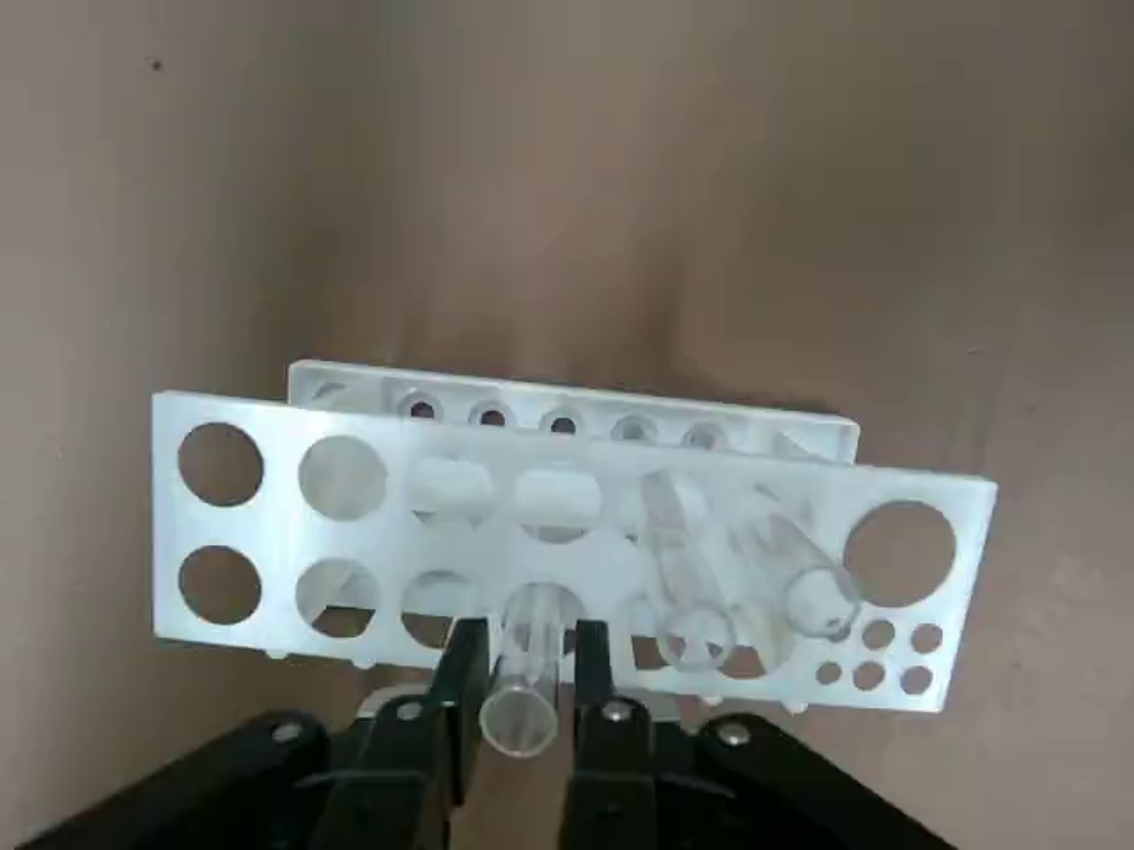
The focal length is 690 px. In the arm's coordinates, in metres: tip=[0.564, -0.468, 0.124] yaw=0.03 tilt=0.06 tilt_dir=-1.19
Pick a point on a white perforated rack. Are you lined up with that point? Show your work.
White perforated rack: pixel (569, 533)
Where the gripper would land: (533, 657)
Gap right in the picture ~ 0.009 m
Gap up in the picture ~ 0.020 m
Picture right, in the arm's axes = (cos(yaw), sin(yaw)) = (cos(0.03), sin(0.03)) = (1.000, 0.030)
Picture up, in the arm's axes = (-sin(yaw), cos(yaw)) = (-0.030, 1.000)
Move = gap right * picture right + gap up * picture up = 0.009 * (1.000, 0.030) + 0.020 * (-0.030, 1.000) = (0.008, 0.020) m
Target = tip + move = (0.564, -0.468) + (0.008, 0.020) = (0.572, -0.448) m
Distance to move = sqrt(0.008**2 + 0.020**2) = 0.022 m
Lined up (within 0.02 m)? 0.022 >= 0.02, so no
